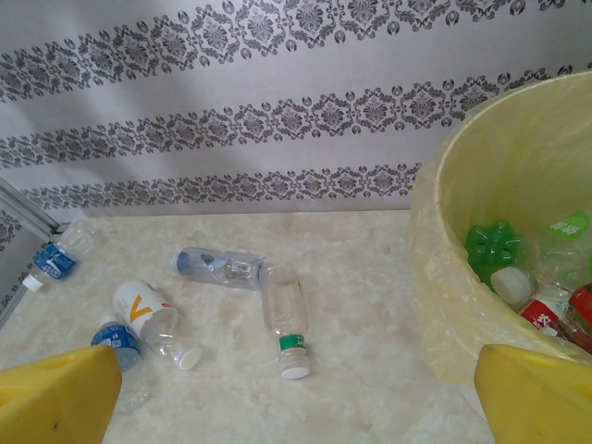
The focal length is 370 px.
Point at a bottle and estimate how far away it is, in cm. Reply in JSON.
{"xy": [284, 310], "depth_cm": 53.9}
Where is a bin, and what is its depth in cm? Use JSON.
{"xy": [514, 164], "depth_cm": 35.1}
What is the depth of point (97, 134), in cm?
61.9
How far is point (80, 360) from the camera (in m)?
0.079
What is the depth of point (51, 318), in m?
0.691
